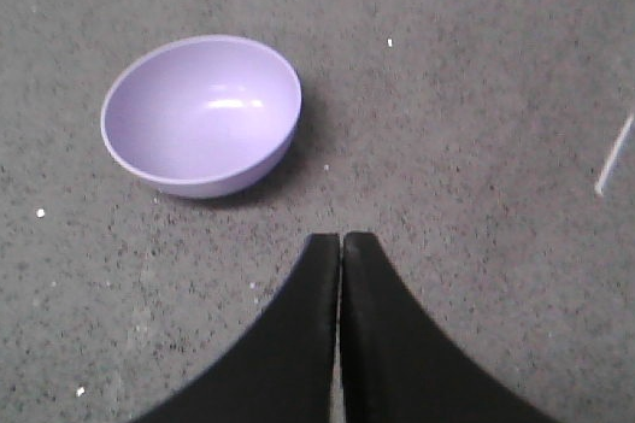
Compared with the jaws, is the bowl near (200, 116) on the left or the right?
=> left
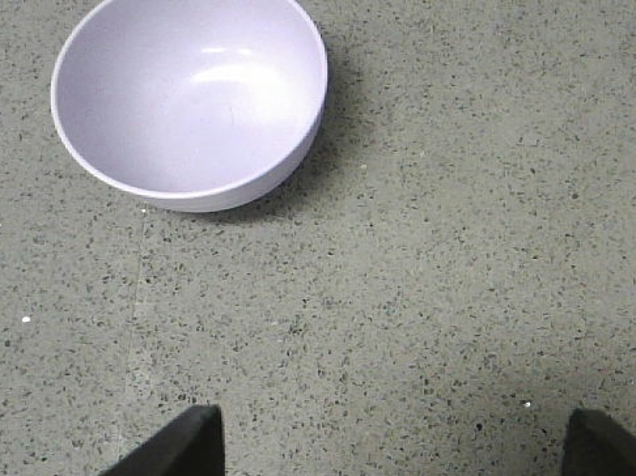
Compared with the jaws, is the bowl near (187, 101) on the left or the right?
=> left
